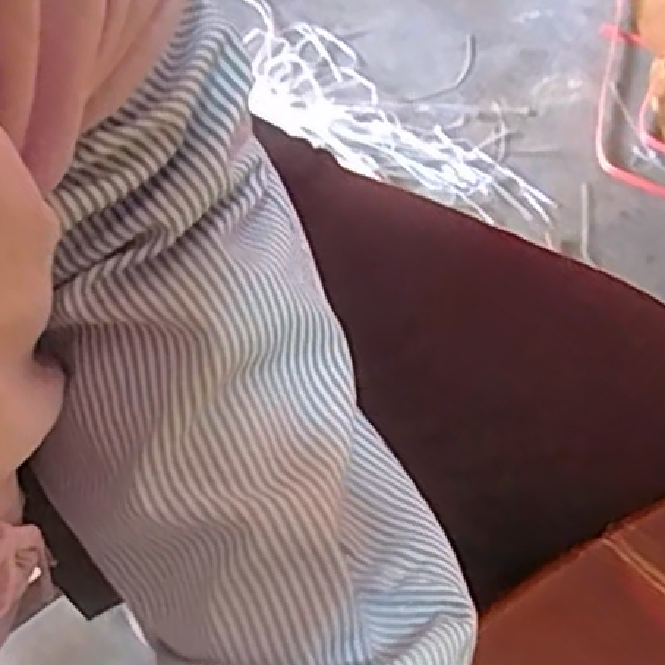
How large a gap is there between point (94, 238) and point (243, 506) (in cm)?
9.6

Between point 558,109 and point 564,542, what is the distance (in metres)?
0.944

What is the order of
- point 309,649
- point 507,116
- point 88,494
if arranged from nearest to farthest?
point 309,649, point 88,494, point 507,116

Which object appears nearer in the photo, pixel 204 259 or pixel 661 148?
pixel 204 259

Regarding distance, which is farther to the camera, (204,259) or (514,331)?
(514,331)

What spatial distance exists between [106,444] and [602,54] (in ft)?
3.847

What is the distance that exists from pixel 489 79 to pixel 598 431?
3.153ft

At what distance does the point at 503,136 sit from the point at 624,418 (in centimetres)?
85.3

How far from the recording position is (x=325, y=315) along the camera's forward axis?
34.3cm

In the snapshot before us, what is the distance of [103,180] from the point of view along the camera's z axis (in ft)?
0.963

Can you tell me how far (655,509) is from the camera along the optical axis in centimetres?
42.7

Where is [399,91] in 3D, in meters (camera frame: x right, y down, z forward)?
(0.082, -0.300, 1.258)

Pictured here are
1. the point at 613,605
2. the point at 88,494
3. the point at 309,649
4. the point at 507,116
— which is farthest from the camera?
the point at 507,116

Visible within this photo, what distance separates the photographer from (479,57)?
132.3 cm

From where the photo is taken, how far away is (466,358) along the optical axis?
1.414ft

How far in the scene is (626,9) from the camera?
137.4 cm

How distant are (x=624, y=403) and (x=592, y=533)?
0.059 m

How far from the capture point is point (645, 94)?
4.238 feet

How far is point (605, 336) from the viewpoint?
44.6 cm

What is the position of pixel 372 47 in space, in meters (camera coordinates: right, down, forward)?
(0.050, -0.367, 1.303)

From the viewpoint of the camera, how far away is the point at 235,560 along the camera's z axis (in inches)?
11.66

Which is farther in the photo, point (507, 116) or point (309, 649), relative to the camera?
point (507, 116)

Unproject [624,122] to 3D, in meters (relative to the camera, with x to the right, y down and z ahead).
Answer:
(0.364, -0.259, 1.271)
